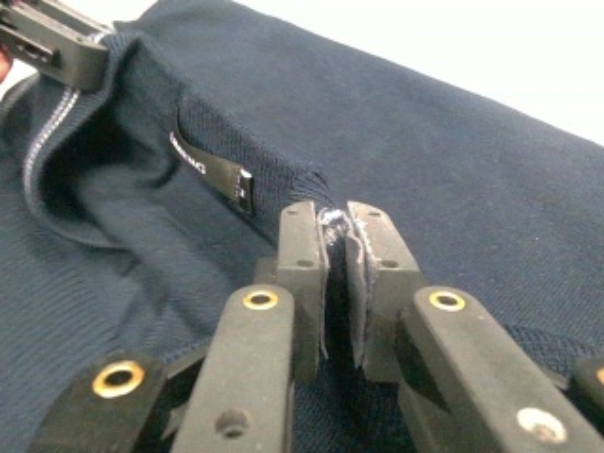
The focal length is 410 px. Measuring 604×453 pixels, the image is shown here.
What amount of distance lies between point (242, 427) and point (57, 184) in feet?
0.686

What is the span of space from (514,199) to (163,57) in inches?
6.98

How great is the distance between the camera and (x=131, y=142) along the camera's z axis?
0.694 ft

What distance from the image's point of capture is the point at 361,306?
86 mm

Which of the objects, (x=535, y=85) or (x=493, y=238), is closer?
(x=493, y=238)

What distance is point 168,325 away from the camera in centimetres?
16.6

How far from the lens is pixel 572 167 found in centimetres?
20.7

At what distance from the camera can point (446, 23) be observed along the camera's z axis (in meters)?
0.351

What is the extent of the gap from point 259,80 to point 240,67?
0.026m

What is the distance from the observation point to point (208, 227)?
19.2 centimetres

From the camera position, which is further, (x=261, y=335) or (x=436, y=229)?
(x=436, y=229)

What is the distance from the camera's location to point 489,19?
1.158 feet

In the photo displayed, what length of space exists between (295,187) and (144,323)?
0.290 ft

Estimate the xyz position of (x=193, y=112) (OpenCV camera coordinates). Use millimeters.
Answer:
(-45, -47, 168)

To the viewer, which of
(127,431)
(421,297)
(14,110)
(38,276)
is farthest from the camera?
(14,110)

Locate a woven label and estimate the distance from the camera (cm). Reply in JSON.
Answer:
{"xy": [214, 174], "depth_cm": 16.5}

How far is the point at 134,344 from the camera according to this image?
16.1cm

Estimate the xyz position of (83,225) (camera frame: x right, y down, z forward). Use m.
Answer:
(-0.110, 0.000, 0.205)
